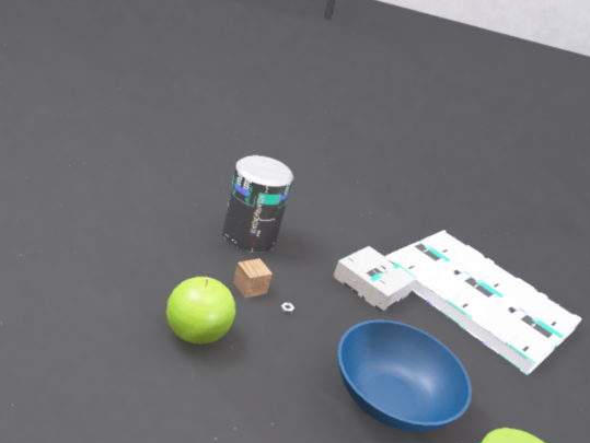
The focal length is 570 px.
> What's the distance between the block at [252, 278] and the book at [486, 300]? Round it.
0.33 meters
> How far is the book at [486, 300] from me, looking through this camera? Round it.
0.76 meters
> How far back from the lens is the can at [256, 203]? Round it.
0.71 meters
